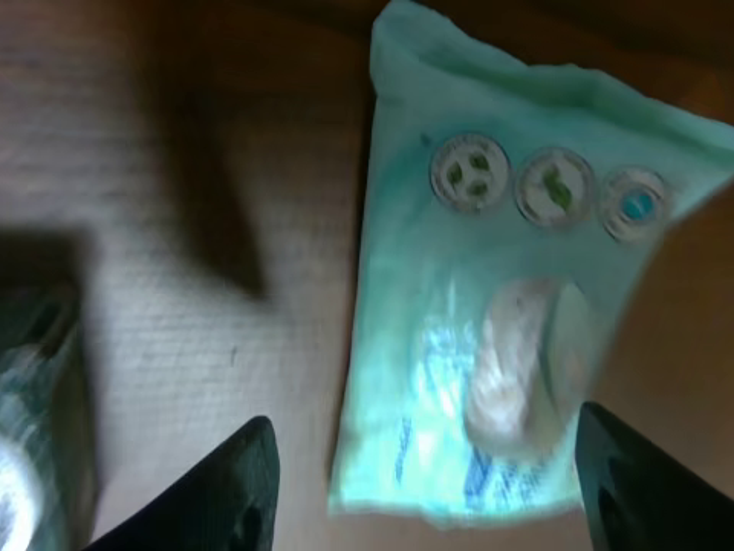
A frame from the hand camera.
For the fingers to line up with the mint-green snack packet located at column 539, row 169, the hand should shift 3 cm to the right.
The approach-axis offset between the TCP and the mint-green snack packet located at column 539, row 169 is 4 cm.
